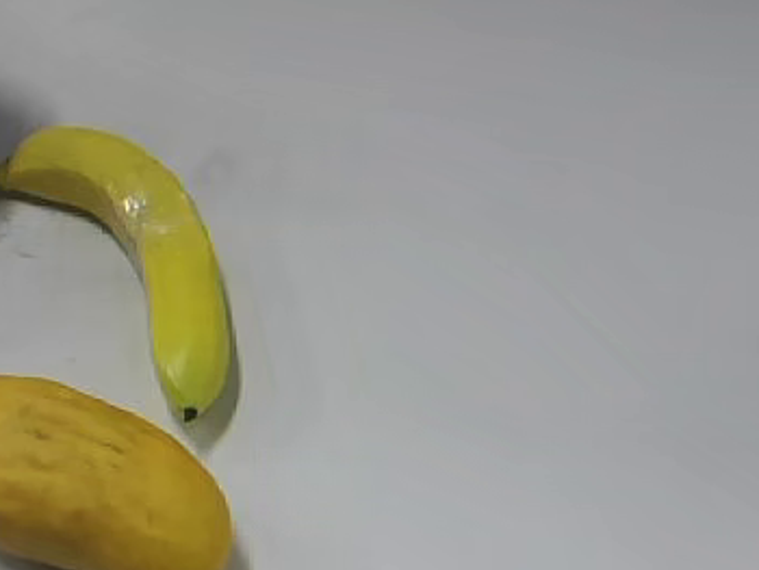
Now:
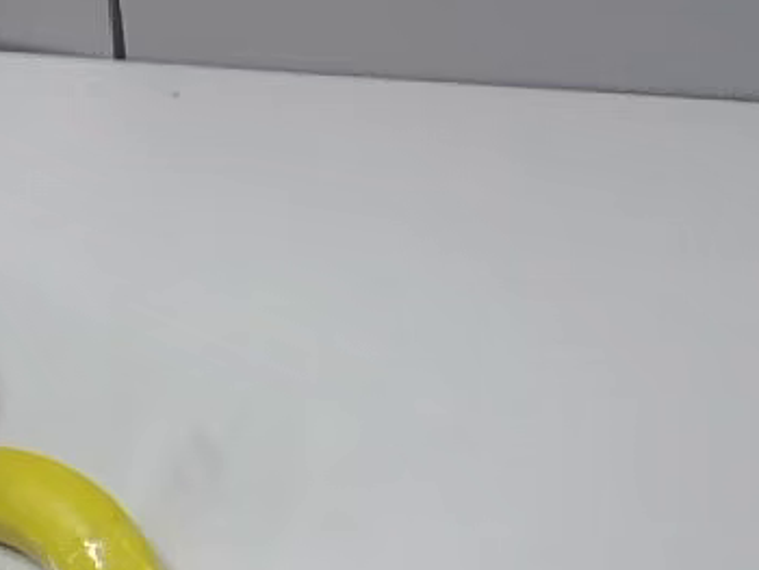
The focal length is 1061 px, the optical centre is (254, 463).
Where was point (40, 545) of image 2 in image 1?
[97, 187]
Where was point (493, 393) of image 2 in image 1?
[446, 131]
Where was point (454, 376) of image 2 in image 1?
[416, 121]
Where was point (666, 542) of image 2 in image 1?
[582, 220]
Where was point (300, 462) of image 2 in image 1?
[296, 169]
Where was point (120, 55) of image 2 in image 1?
out of view
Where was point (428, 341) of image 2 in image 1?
[395, 100]
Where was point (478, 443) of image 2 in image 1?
[435, 160]
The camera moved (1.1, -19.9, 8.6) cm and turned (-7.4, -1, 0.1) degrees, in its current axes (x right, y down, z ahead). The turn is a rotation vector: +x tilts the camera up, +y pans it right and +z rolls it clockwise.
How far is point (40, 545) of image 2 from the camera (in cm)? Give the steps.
Same point in image 1: (97, 187)
Lens distortion: small
Corrected for the turn = (97, 187) rotated by (7.4, 1, -0.1) degrees = (109, 36)
Parallax in y = 36 - 545 = -509 px
Pixels from centre = 36 - 463 = -427 px
Depth = (focal length * move down - pixels from centre * move ahead) / parallax = (1061 * (-19.9) - (-427) * 8.6) / (-509) = (-21113.9 - (-3672.2)) / (-509) = -17441.7 / (-509) = 34.3 cm
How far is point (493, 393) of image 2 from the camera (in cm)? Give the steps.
Same point in image 1: (446, 131)
Lens distortion: small
Corrected for the turn = (446, 131) rotated by (7.4, 1, -0.1) degrees = (475, -29)
Parallax in y = -29 - 393 = -422 px
Pixels from centre = -29 - 463 = -492 px
Depth = (focal length * move down - pixels from centre * move ahead) / parallax = (1061 * (-19.9) - (-492) * 8.6) / (-422) = (-21113.9 - (-4231.2)) / (-422) = -16882.7 / (-422) = 40.0 cm
